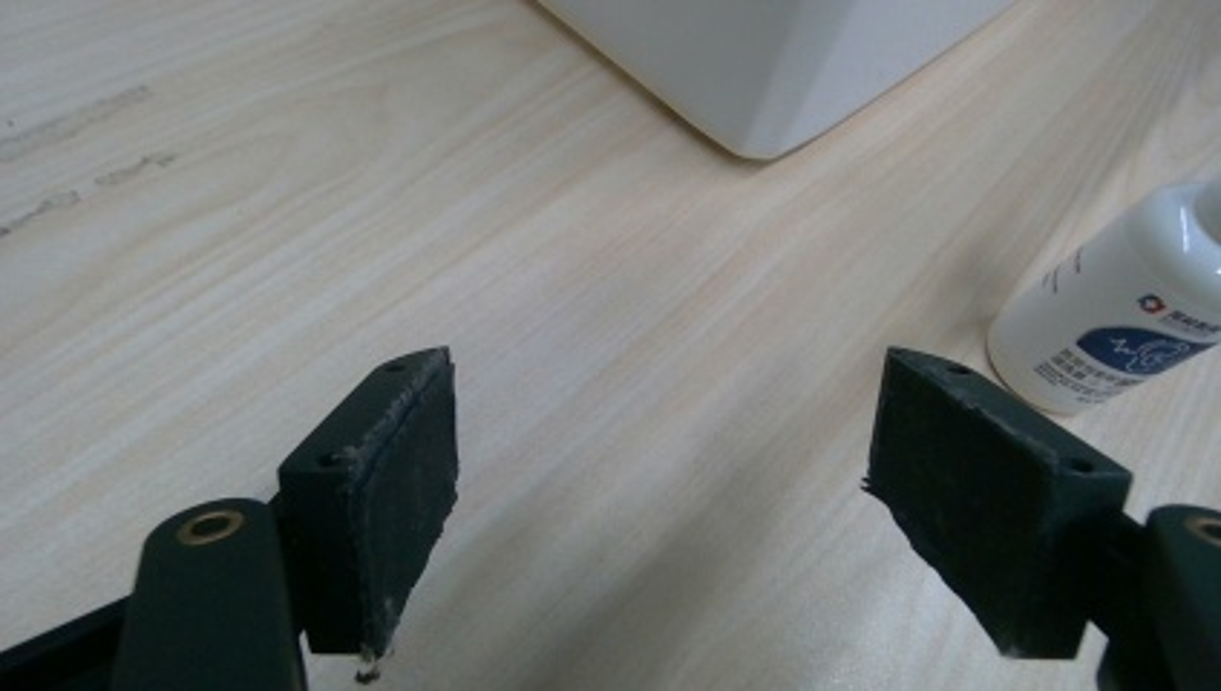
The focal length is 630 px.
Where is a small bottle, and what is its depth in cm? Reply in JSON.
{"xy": [1113, 306], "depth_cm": 12.6}
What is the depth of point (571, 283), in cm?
15.7
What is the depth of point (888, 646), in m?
0.124
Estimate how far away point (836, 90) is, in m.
0.166
